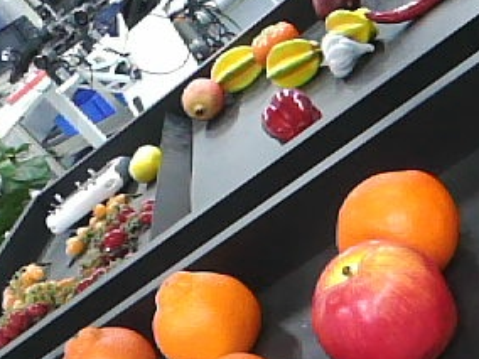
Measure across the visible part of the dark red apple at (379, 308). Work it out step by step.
Physical span ≈ 9.5 cm
Endpoints: (323, 269), (441, 351)
Span in pixels = √((441 - 323)² + (351 - 269)²) = 144 px
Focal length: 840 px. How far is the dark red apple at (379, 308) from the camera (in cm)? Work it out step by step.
Distance = focal length · physical span / span in pixels = 840 · 9.5 / 144 = 55.4 cm
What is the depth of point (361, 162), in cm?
77.1
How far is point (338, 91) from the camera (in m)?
1.138
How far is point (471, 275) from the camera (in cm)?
61.6
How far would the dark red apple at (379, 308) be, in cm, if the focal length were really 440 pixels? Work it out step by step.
Distance = focal length · physical span / span in pixels = 440 · 9.5 / 144 = 29.0 cm
